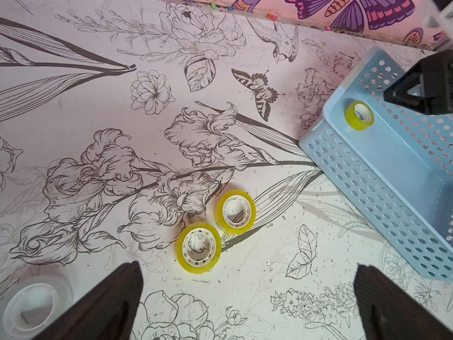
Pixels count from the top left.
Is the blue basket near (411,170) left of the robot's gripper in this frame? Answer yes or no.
no
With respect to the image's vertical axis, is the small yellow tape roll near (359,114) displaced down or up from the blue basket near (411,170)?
up
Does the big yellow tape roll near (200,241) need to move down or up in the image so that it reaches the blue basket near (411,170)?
up
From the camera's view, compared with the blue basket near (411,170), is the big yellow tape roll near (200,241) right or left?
left
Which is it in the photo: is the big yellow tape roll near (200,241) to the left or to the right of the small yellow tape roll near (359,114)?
left
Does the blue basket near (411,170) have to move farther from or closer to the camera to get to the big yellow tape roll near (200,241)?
closer
